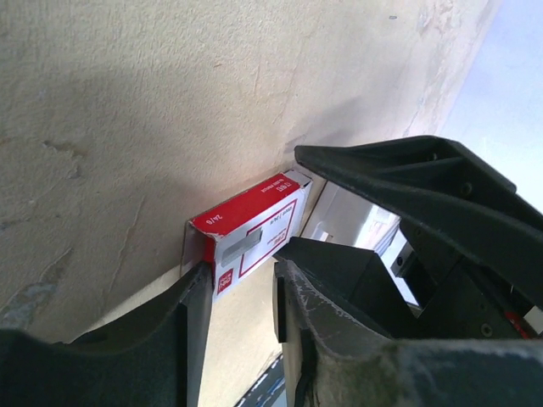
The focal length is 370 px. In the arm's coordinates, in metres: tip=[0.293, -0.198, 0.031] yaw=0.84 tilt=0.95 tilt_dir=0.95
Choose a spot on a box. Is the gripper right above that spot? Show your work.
Box: at (237, 233)
Going straight down, the gripper lands at: (230, 258)
Error right in the image ≈ 0.006 m
Error up in the image ≈ 0.010 m
Image right, in the arm's axes = (cos(yaw), sin(yaw)) = (cos(0.84), sin(0.84)) = (0.667, 0.745)
Image up, in the arm's axes = (-sin(yaw), cos(yaw)) = (-0.745, 0.667)
Move = error right × image right + error up × image up = 0.006 × (0.667, 0.745) + 0.010 × (-0.745, 0.667) = (-0.003, 0.011) m
New position = tip + move = (0.293, -0.198) + (-0.003, 0.011) = (0.290, -0.187) m
Distance to move = √((-0.003)² + 0.011²) = 0.011 m
Lined up (within 0.02 m)? 0.011 < 0.02, so yes
